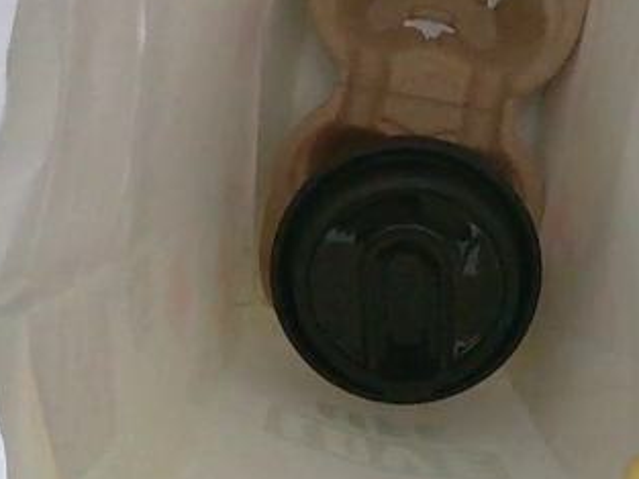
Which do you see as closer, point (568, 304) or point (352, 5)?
point (568, 304)

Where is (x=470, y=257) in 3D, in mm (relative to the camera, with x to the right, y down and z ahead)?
(47, 6, 256)

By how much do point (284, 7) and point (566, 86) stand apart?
11.8cm

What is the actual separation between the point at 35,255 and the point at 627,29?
20.3cm

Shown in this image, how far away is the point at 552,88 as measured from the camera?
1.032 ft

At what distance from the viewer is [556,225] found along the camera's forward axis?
0.297 meters

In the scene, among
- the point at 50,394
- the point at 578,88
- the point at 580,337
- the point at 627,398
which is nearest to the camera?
the point at 50,394

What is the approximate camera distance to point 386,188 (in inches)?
9.97

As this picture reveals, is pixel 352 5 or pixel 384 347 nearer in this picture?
pixel 384 347

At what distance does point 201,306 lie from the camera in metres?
0.233

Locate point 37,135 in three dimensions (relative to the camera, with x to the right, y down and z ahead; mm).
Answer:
(-41, -15, 114)

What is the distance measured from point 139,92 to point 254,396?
12.6 centimetres

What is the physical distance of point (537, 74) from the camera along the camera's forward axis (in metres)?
0.306

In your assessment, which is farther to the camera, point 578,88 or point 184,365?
point 578,88

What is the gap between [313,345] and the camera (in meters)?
0.264

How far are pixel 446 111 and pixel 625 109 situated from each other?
0.084 m

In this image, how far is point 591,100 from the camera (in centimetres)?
27.9

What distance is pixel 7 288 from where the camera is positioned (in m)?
0.115

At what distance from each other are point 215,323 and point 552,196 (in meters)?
0.139

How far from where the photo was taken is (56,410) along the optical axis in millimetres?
133

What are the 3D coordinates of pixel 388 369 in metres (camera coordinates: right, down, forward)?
(0.022, 0.042, 0.261)

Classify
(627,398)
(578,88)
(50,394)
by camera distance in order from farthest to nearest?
(578,88) > (627,398) > (50,394)

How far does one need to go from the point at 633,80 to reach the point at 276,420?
0.479 ft
